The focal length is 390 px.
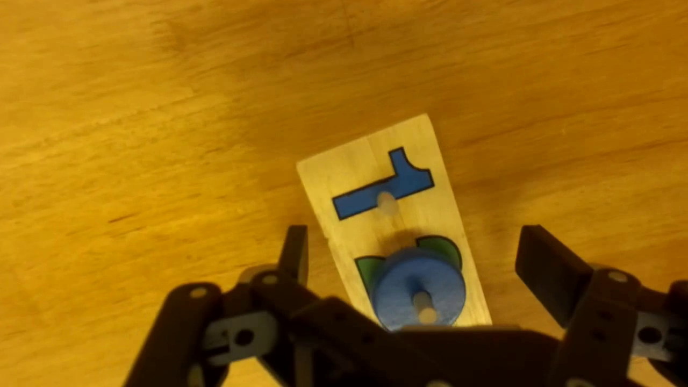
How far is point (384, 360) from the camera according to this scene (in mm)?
76

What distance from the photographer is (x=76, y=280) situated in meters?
0.168

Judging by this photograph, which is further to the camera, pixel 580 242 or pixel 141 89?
pixel 580 242

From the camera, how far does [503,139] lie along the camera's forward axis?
0.524 feet

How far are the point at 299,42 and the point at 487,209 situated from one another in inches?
4.02

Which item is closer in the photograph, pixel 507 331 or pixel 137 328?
pixel 507 331

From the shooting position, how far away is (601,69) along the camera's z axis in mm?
154

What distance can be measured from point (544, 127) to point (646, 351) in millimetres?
86

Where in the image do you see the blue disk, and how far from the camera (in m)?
[398,291], 0.155 m

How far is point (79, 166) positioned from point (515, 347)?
0.164 meters

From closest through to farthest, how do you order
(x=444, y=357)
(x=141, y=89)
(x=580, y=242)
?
(x=444, y=357)
(x=141, y=89)
(x=580, y=242)

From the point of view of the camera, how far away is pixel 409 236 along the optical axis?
164 mm

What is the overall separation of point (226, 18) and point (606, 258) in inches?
7.38

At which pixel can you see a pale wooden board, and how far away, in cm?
(349, 162), 15.6 cm

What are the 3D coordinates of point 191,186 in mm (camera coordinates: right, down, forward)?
(-62, -3, 159)

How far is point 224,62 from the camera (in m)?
0.147

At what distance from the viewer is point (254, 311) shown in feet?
0.358

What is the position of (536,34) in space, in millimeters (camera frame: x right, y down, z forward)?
(73, -61, 149)

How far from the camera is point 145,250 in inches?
6.52
